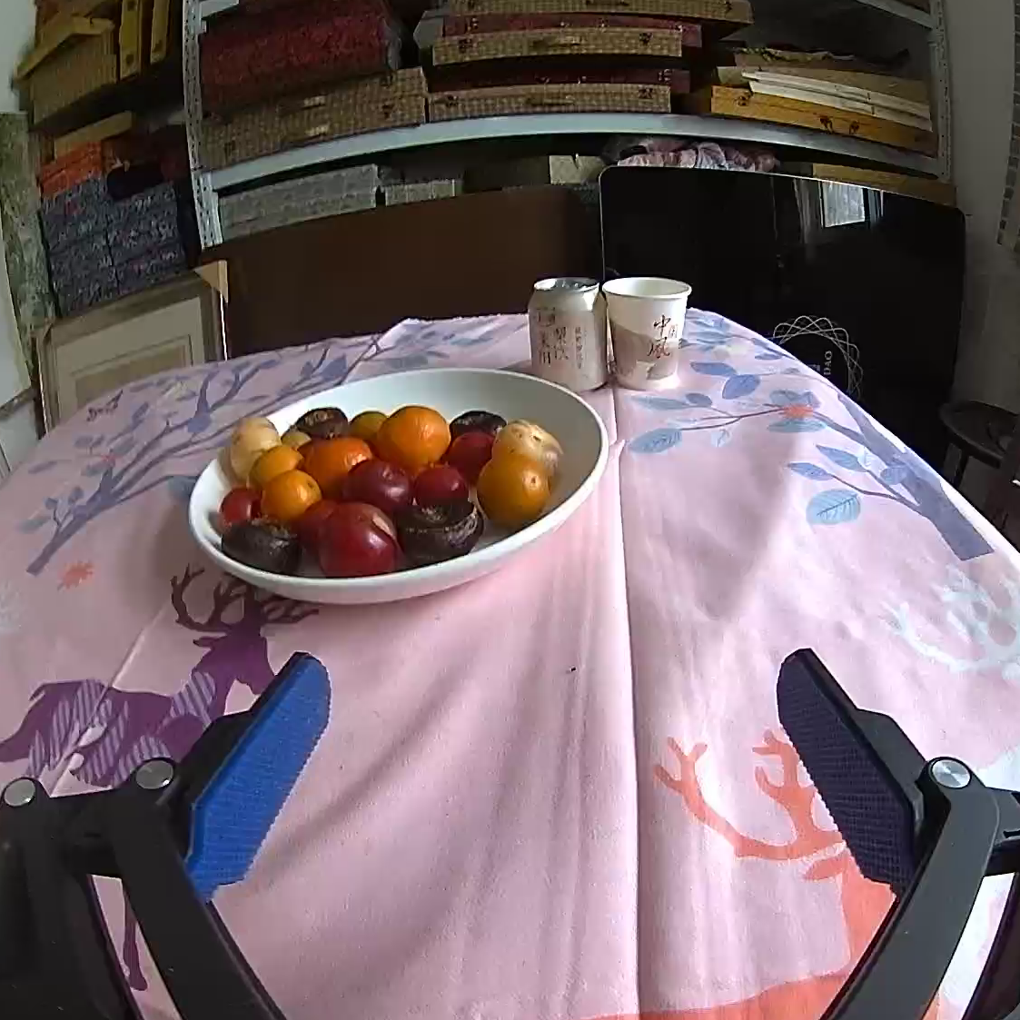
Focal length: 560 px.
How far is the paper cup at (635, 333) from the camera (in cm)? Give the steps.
Physical size ≈ 6.0 cm
Opposite edges: (609, 333), (682, 333)
Size in the image = 682 - 609 = 73 px
Distance from the camera = focal length · physical size / size in the image = 560 · 6.0 / 73 = 46.0 cm
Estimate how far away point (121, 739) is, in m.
0.18
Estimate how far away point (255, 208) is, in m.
1.04
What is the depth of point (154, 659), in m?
0.22
